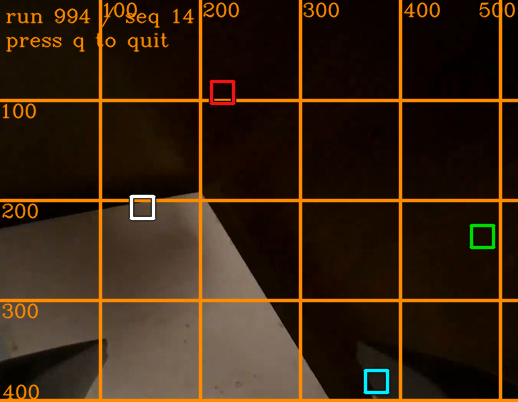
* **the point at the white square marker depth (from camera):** 23.0 cm.
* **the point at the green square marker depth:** 20.5 cm.
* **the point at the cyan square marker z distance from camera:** 9.8 cm.
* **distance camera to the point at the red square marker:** 20.6 cm.
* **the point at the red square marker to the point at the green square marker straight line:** 16.5 cm.
